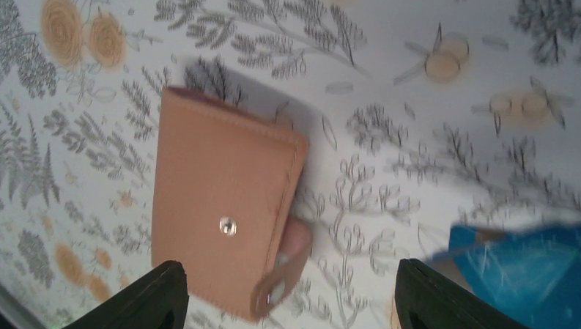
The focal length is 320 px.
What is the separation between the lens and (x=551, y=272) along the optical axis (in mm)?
107

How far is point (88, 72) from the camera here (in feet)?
0.624

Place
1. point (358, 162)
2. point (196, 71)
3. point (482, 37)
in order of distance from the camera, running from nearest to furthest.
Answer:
point (482, 37), point (358, 162), point (196, 71)

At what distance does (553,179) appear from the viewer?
0.101m

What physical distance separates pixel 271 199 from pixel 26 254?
0.312 metres

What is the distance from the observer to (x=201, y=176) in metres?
0.147

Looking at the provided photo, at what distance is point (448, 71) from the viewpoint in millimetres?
106

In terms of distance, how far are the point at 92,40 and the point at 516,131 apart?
21.4 cm

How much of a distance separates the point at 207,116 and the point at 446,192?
3.99 inches

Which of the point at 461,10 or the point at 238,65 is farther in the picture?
the point at 238,65

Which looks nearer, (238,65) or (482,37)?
(482,37)

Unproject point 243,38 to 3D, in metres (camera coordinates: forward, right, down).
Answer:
(0.137, -0.021, -0.055)

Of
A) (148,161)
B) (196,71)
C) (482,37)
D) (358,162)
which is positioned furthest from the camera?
(148,161)

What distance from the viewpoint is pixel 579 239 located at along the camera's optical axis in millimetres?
102

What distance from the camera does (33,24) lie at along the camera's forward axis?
0.663ft

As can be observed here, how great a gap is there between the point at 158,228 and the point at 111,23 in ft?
0.376

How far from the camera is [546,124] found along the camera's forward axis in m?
0.098

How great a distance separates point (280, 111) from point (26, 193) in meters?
0.268

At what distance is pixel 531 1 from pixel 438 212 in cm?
7.3

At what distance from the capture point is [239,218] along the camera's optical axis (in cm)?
14.5

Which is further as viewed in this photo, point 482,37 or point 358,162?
point 358,162

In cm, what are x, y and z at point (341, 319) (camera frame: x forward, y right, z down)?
(15.4, 2.5, 7.7)

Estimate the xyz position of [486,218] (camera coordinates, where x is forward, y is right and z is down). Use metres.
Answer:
(0.113, 0.070, 0.020)
